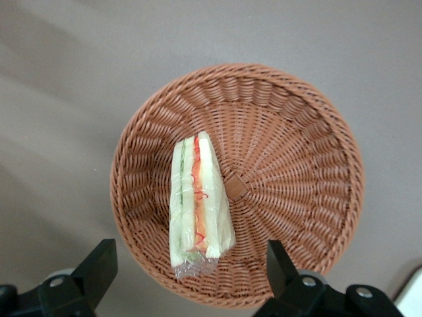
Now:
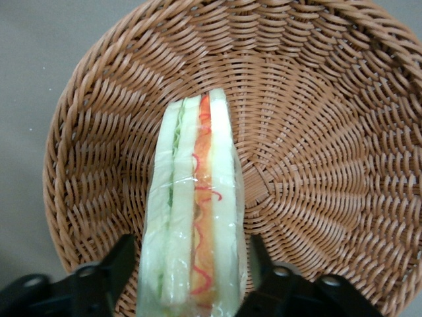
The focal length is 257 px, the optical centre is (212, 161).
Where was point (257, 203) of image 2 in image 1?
[241, 197]
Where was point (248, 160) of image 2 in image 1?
[230, 171]
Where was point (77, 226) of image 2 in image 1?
[132, 224]
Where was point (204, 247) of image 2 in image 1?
[199, 222]
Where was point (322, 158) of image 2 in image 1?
[278, 163]
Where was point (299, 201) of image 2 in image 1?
[267, 192]
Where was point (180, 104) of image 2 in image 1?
[182, 143]
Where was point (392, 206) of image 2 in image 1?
[329, 188]
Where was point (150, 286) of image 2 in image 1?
[175, 243]
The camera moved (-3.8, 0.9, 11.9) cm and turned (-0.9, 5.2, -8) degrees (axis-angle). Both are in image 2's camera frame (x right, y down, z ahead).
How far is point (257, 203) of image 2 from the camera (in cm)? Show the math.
Match in image 1: (241, 197)
Lens distortion: small
Corrected for the turn = (241, 197) rotated by (0.9, -5.2, 8) degrees = (213, 195)
Parallax in x = 213 − 257 = -44 px
Pixels from centre = 213 − 212 = 1 px
Depth = (focal length × move right − pixels from centre × move ahead) / parallax = (257 × (-3.8) − 1 × 11.9) / (-44) = (-976.6 − 11.9) / (-44) = -988.5 / (-44) = 22.5 cm
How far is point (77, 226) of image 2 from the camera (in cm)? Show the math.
Match in image 1: (132, 224)
Lens distortion: small
Corrected for the turn = (132, 224) rotated by (0.9, -5.2, 8) degrees = (98, 208)
Parallax in x = 98 − 77 = 21 px
Pixels from centre = 98 − 212 = -114 px
Depth = (focal length × move right − pixels from centre × move ahead) / parallax = (257 × (-3.8) − (-114) × 11.9) / 21 = (-976.6 − (-1356.6)) / 21 = 380 / 21 = 18.1 cm
